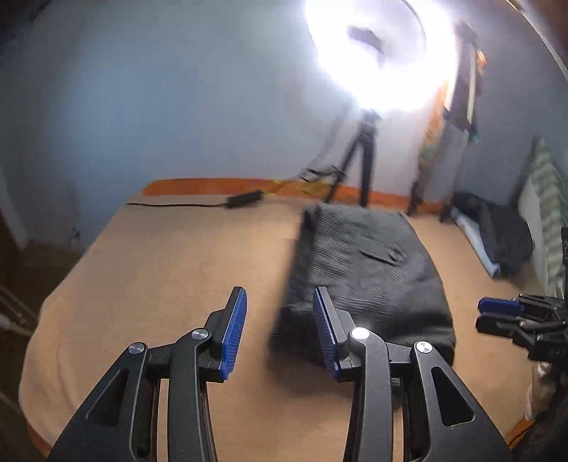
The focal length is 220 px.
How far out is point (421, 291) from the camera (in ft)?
0.739

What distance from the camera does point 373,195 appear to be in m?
0.492

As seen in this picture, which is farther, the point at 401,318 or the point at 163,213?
the point at 163,213

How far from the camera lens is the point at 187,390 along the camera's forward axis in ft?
0.158

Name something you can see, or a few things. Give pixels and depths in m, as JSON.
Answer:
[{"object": "tan bed", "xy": [159, 270], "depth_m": 0.266}, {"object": "dark pants", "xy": [365, 273], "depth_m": 0.255}]

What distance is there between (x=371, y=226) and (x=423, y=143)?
0.279 metres

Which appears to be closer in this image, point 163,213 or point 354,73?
point 354,73

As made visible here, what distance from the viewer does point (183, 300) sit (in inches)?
9.22

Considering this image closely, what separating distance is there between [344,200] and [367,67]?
27.5cm

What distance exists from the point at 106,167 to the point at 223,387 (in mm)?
651

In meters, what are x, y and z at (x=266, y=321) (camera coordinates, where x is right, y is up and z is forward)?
(-0.016, -0.091, 0.225)

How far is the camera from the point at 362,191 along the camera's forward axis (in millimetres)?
359

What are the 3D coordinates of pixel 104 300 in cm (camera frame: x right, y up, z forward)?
(-23.4, -8.5, 21.1)

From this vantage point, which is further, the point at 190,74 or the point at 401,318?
the point at 190,74

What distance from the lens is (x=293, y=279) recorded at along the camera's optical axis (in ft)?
0.842

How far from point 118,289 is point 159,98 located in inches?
16.50

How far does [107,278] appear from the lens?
24.1cm

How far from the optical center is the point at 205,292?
0.247 meters
